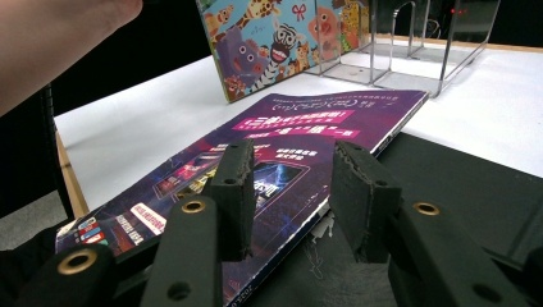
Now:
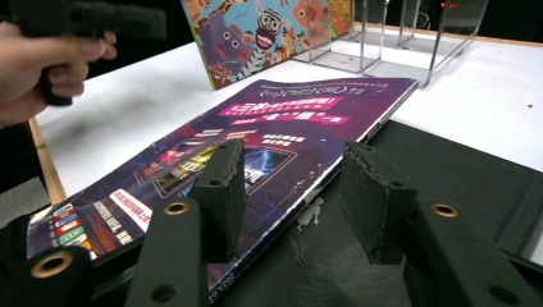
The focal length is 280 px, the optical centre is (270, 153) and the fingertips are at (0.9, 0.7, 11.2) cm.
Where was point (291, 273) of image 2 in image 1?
[307, 285]
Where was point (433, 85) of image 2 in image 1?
[444, 94]
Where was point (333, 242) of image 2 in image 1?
[347, 255]
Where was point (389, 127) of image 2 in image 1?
[402, 140]
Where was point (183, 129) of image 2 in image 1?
[199, 144]
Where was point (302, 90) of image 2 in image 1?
[314, 103]
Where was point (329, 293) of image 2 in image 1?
[345, 305]
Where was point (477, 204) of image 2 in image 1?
[490, 216]
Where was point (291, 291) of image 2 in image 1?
[307, 302]
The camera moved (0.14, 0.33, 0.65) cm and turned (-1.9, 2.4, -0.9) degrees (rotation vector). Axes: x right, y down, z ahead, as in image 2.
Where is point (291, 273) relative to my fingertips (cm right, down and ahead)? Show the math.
Same point in image 1: (307, 285)
Lens distortion: small
Without the rotation = (307, 285) rotated by (1.9, -2.4, 0.9) degrees = (293, 274)
Shift in x = 293 - 291 = 2 px, too small to triangulate
Depth by eye: about 12.3 cm
Right of the camera = (x - centre x) * depth / focal length = (291 - 270) * 12.3 / 280 = 0.9 cm
Down from the camera = (y - centre y) * depth / focal length = (273 - 153) * 12.3 / 280 = 5.3 cm
Offset = (right, down, depth) - fingertips = (0.9, 5.3, 12.3) - (0.9, 0.7, 11.2) = (0.0, 4.6, 1.1) cm
Between the fingers? no
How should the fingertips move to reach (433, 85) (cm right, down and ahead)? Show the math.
Same point in image 1: (444, 94)
Lens distortion: small
Without the rotation = (444, 94) rotated by (1.9, -2.4, 0.9) degrees = (430, 88)
Shift in x = 430 - 433 = -3 px, too small to triangulate
Depth by eye: about 30.5 cm
Right of the camera: about 17.9 cm
Down from the camera: about -7.5 cm
Offset = (right, down, depth) - fingertips = (17.9, -7.5, 30.5) - (0.9, 0.7, 11.2) = (17.0, -8.2, 19.3) cm
Between the fingers? no
